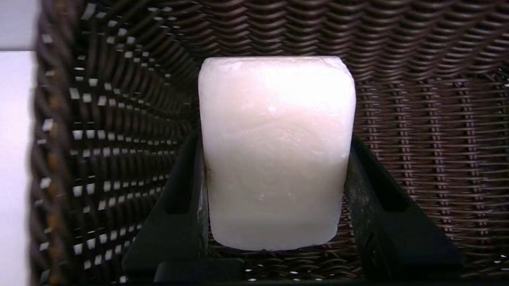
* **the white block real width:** 6.1cm
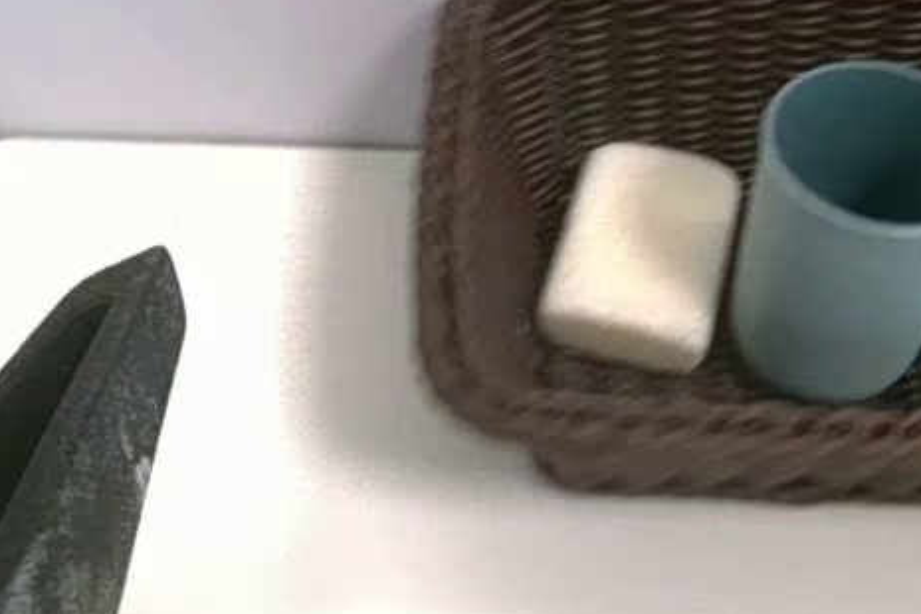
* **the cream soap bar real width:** 6.1cm
